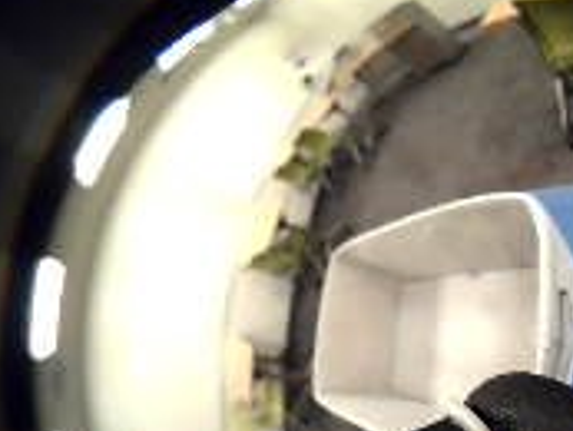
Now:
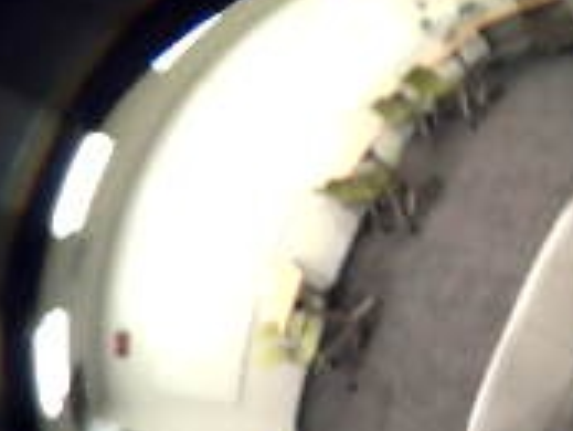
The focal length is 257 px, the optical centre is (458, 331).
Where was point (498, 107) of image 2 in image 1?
[386, 144]
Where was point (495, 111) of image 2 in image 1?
[383, 148]
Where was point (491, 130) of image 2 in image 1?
[384, 168]
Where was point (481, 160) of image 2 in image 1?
[381, 198]
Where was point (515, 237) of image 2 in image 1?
hidden
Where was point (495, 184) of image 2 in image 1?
[396, 215]
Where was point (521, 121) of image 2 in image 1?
[407, 152]
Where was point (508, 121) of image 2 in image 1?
[396, 156]
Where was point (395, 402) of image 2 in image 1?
out of view
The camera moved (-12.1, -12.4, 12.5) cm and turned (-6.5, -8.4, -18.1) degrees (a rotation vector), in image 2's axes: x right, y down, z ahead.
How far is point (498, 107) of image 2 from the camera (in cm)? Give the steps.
In image 1: (386, 144)
Lens distortion: too large to triangulate
Depth ≈ 166.1 cm
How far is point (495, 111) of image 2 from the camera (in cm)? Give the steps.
In image 1: (383, 148)
Lens distortion: too large to triangulate
Depth ≈ 167.0 cm
